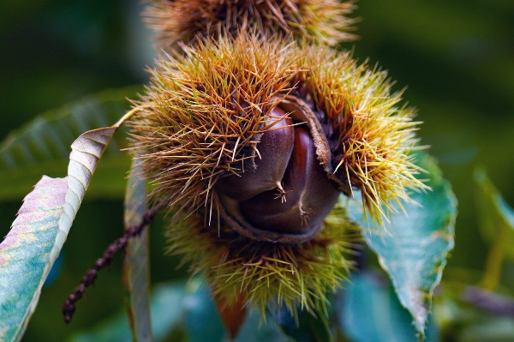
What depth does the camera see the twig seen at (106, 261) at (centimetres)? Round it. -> 21
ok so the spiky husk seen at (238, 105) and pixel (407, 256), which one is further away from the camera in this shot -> pixel (407, 256)
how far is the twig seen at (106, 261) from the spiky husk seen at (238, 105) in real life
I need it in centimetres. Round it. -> 6
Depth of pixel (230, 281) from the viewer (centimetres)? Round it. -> 21
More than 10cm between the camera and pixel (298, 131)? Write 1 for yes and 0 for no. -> 1
